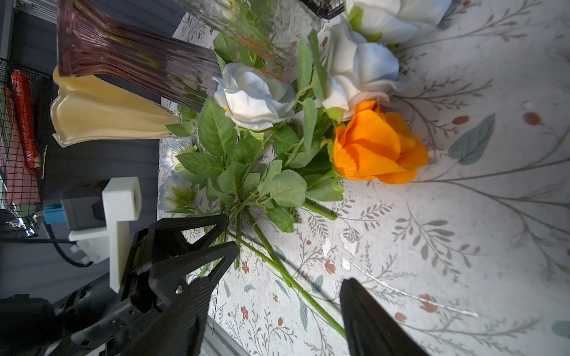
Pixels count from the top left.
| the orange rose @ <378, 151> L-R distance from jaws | Right by 0.067 m |
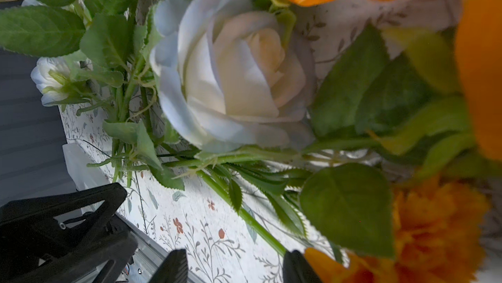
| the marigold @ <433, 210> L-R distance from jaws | Right by 0.068 m |
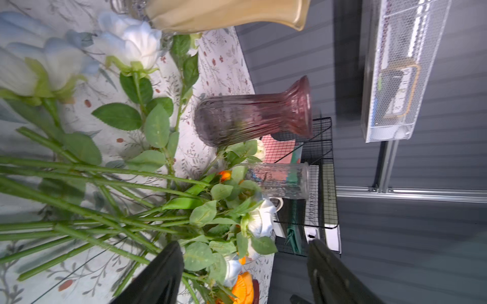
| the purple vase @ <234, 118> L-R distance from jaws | Left by 0.016 m |
